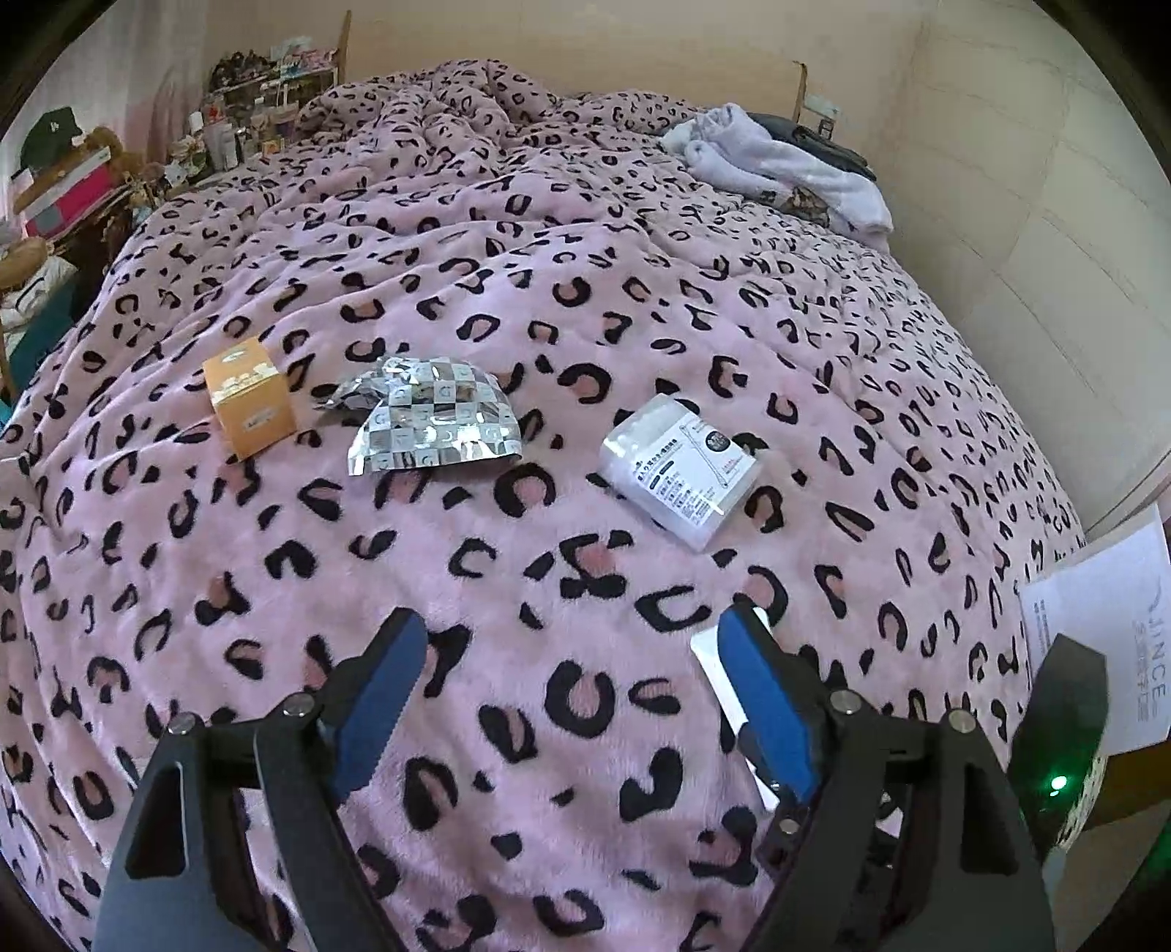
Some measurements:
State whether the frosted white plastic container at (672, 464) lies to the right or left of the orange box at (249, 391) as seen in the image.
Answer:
right
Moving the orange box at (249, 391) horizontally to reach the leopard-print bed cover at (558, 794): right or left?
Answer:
right
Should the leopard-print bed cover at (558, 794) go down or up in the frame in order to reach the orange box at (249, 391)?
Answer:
up
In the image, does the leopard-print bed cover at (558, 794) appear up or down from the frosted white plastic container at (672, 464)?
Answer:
down
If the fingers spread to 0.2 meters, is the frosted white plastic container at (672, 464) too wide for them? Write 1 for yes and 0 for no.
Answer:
0
